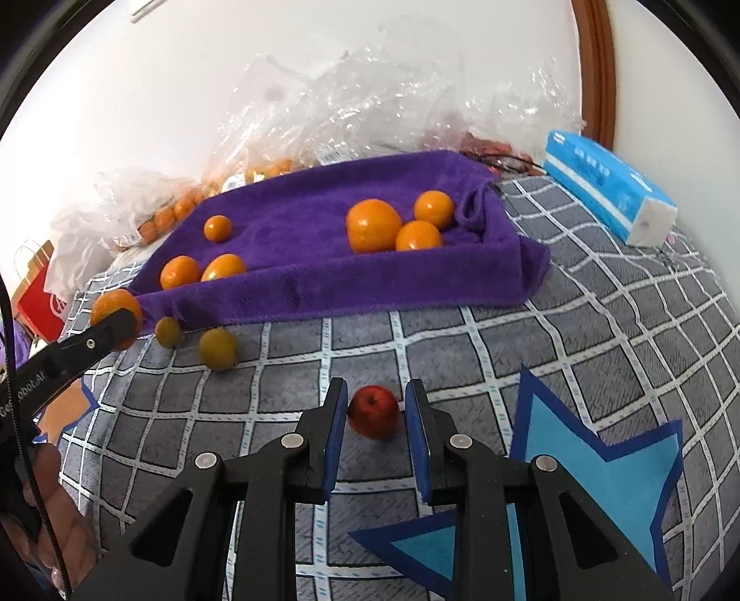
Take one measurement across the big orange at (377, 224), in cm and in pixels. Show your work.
Actual size ≈ 3.8 cm
Edge pixels: (346, 228), (401, 222)
Apparent size = √((401 - 346)² + (228 - 222)²) = 55 px
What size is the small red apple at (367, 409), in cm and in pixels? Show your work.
Actual size ≈ 2.0 cm
Edge pixels: (350, 404), (399, 420)
Apparent size = √((399 - 350)² + (420 - 404)²) = 52 px
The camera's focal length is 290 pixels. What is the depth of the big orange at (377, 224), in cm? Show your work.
Depth = focal length · actual size / apparent size = 290 · 3.8 / 55 = 20.0 cm
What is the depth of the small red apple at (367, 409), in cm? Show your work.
Depth = focal length · actual size / apparent size = 290 · 2.0 / 52 = 11.2 cm
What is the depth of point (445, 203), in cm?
20.5
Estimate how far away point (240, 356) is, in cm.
16.7
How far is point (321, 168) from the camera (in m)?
0.299
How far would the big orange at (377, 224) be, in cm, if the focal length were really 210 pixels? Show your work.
Depth = focal length · actual size / apparent size = 210 · 3.8 / 55 = 14.5 cm
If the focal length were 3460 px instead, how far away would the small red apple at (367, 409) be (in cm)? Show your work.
Depth = focal length · actual size / apparent size = 3460 · 2.0 / 52 = 133.1 cm
